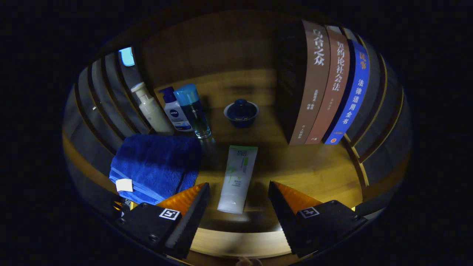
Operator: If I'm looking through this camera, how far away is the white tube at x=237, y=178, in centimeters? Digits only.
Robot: 18.9
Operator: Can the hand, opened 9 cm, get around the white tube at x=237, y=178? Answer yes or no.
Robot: Yes
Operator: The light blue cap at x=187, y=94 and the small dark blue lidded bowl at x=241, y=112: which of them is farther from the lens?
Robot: small dark blue lidded bowl
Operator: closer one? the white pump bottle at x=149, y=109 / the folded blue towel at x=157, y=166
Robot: folded blue towel
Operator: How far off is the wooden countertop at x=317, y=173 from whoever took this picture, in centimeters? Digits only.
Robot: 17.4
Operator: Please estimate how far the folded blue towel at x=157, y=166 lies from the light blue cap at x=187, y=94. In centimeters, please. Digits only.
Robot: 14.1
